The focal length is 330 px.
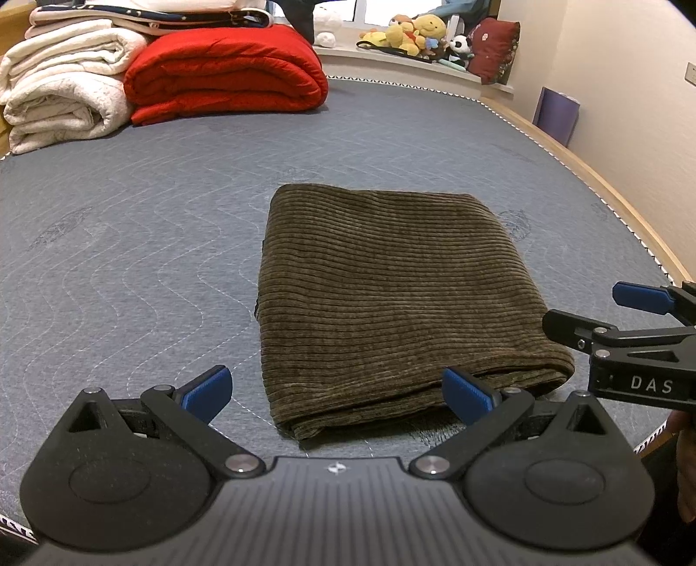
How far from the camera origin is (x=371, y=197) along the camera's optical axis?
1.143 feet

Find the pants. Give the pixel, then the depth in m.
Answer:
[392,296], 0.287 m

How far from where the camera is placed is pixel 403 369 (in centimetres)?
23.3

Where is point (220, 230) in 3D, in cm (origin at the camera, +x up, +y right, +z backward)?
(7.9, -15.8, -40.8)

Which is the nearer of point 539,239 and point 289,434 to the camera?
point 289,434

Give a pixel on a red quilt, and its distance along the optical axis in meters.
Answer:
(226, 74), 0.655 meters

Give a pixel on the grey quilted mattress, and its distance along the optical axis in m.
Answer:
(131, 244), 0.373 m

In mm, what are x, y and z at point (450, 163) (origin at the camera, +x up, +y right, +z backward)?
(282, 249, -655)

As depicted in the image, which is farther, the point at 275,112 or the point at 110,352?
the point at 275,112

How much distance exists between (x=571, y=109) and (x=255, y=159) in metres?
1.379

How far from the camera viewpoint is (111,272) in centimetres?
33.5

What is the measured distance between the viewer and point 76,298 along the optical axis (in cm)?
30.0

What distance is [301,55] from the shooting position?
26.13 inches

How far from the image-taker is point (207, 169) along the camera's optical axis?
528mm

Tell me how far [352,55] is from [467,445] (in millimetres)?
1448

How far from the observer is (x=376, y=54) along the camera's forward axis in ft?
3.624

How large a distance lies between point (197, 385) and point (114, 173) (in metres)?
0.633

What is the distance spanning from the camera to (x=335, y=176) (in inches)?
21.28

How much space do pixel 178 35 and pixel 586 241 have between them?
3.639 feet

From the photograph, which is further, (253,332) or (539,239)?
(539,239)
